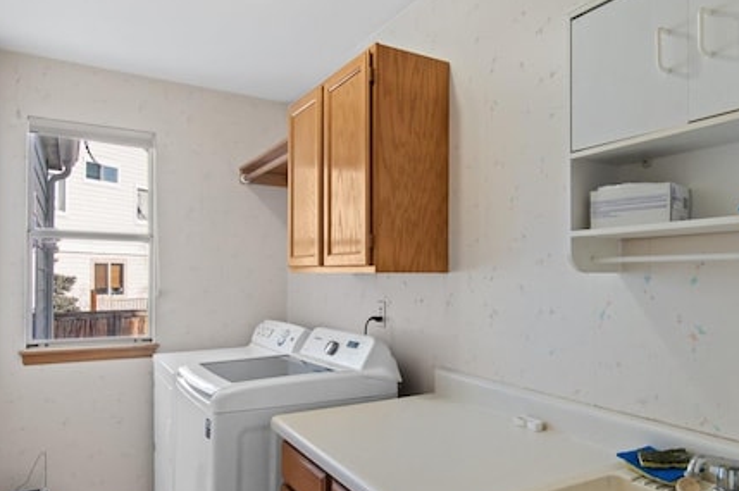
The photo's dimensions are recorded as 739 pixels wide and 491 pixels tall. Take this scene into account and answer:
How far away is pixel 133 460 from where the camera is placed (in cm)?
314

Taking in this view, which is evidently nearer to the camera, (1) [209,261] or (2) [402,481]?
(2) [402,481]

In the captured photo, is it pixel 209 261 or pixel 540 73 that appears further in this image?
pixel 209 261

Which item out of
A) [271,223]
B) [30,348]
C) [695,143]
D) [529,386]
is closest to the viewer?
[695,143]

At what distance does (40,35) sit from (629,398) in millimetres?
2991

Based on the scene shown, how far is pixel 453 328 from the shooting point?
78.3 inches

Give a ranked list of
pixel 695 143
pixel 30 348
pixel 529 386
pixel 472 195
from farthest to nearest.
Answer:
pixel 30 348
pixel 472 195
pixel 529 386
pixel 695 143

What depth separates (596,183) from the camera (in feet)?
4.18

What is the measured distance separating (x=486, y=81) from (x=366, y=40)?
101 cm

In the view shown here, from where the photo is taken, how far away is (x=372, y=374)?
203 cm

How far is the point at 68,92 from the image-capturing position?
3.11 m

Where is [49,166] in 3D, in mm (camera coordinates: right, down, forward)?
(-1718, -421, 3146)

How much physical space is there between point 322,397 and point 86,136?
2203 mm

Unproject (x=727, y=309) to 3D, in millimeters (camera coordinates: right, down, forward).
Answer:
(781, 138, 1096)

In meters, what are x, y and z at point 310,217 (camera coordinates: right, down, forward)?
(-0.24, -0.12, 2.39)

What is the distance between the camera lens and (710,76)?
0.97 meters

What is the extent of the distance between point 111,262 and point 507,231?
242 cm

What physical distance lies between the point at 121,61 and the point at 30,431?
1996mm

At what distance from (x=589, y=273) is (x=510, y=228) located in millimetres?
433

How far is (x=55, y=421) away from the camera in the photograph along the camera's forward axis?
9.86 ft

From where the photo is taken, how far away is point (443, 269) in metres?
2.02

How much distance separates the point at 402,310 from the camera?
2304 mm
